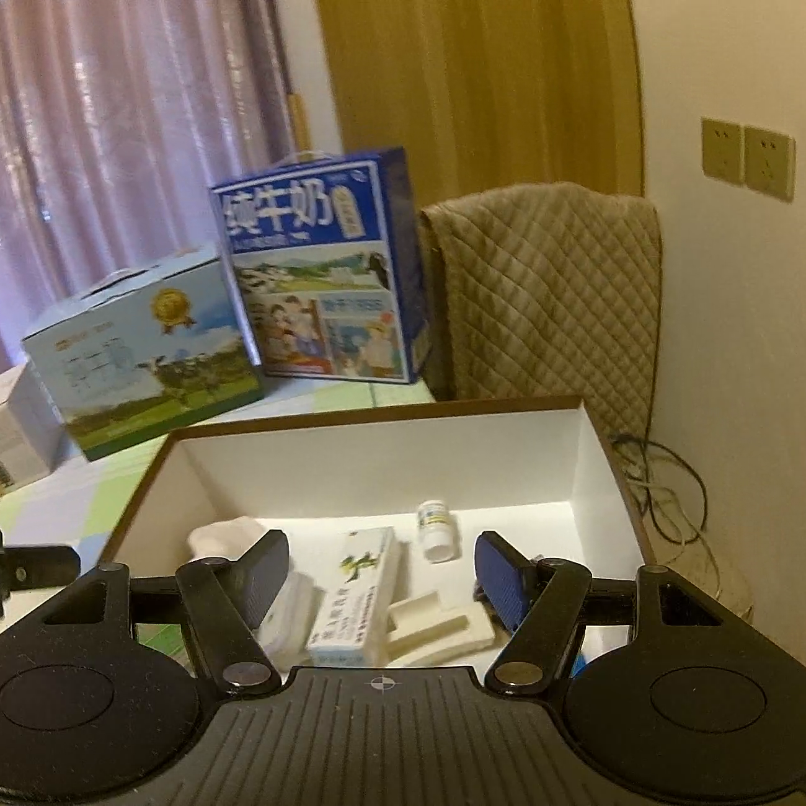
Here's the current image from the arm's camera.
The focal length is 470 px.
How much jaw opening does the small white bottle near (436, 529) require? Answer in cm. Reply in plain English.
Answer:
From the image, the width of the small white bottle near (436, 529) is estimated at 3.0 centimeters.
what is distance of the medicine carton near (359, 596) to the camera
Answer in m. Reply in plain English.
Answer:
In camera coordinates, the medicine carton near (359, 596) has a depth of 0.303 meters.
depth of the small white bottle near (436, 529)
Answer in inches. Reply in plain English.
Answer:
The z-distance from the camera to the small white bottle near (436, 529) is 14.4 inches.
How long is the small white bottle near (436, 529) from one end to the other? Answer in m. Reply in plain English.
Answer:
The overall length of the small white bottle near (436, 529) works out to 0.053 meters.
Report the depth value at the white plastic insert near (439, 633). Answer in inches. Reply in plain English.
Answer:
The distance from the camera to the white plastic insert near (439, 633) is 11.7 inches.
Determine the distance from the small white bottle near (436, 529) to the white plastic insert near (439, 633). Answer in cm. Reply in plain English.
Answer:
As the crow flies, the small white bottle near (436, 529) to the white plastic insert near (439, 633) is 9.1 centimeters.
